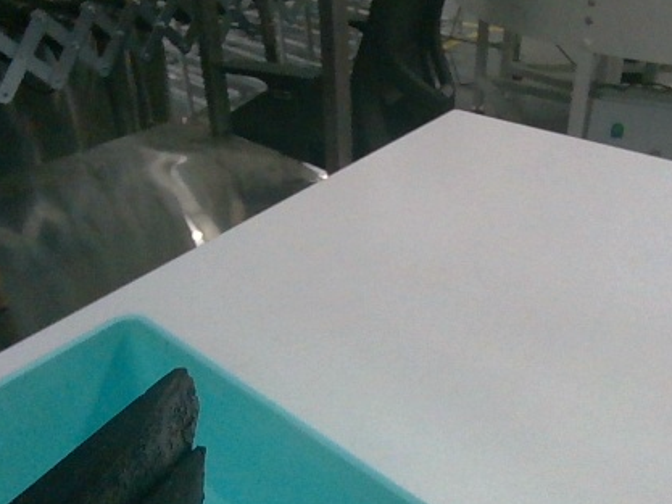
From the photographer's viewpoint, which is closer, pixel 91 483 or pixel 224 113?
pixel 91 483

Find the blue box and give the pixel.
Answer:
(286, 488)

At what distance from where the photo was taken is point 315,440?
0.934 feet

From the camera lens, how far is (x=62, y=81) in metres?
1.497

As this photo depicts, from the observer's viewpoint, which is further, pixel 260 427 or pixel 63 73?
pixel 63 73

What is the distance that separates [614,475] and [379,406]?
0.154 meters

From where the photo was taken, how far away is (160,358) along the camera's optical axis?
0.360m

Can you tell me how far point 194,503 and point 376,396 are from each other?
358 millimetres

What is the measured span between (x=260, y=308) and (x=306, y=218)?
0.506ft

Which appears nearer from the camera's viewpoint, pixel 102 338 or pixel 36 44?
pixel 102 338

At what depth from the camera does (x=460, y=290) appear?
1.810 ft

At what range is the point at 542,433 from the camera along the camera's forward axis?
410mm

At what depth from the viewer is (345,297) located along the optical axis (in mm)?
551

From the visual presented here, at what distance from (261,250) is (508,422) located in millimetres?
293

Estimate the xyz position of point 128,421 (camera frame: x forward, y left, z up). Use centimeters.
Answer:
(9.0, 2.7, -2.2)

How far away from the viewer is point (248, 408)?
31.5 centimetres

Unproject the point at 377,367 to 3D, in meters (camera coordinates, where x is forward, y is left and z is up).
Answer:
(0.475, -0.031, -0.084)

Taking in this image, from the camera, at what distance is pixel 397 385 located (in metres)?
0.459
